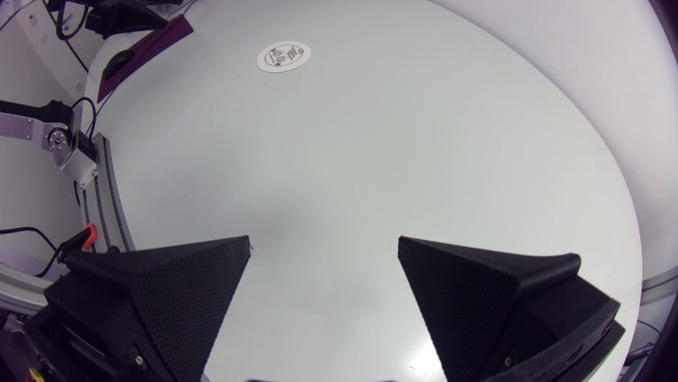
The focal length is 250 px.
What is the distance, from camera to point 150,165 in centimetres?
30.6

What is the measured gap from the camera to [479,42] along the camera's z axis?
0.432m

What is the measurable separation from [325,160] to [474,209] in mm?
200

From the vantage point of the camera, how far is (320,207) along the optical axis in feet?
0.921

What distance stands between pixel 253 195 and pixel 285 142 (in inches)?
3.26

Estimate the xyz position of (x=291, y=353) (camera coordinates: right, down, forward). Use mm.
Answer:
(-48, 174, 216)

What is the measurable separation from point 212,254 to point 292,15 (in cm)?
58.4

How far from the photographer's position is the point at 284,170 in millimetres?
299

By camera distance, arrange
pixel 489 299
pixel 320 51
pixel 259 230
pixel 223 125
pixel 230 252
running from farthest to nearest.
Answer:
pixel 320 51, pixel 223 125, pixel 259 230, pixel 230 252, pixel 489 299

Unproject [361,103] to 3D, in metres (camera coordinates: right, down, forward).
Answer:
(0.033, -0.126, 0.341)

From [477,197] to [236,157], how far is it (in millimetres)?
323

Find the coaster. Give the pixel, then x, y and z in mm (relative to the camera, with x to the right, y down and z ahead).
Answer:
(283, 55), at (-100, -248, 393)

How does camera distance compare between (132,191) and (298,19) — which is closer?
(132,191)

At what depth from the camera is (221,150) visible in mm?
313

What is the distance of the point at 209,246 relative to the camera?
0.079 meters

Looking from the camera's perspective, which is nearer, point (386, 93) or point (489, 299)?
point (489, 299)

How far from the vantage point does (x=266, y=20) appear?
45.7cm

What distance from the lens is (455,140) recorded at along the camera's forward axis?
317 millimetres
